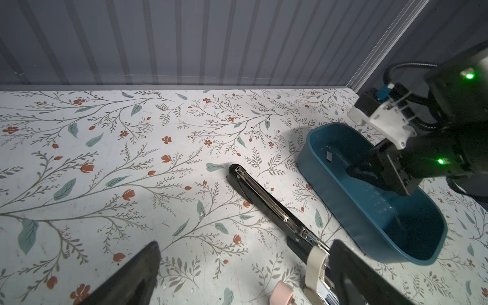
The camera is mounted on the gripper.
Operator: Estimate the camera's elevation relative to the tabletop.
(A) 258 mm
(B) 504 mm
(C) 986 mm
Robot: A
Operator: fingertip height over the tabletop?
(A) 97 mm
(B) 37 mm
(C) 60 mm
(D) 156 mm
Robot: D
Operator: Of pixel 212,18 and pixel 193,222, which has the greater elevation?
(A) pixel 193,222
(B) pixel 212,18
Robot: B
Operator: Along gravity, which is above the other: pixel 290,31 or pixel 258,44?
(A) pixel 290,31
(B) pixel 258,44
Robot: A
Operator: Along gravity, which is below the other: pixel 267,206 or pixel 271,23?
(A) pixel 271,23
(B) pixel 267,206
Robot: B
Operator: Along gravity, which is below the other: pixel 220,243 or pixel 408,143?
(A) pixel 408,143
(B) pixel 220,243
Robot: B
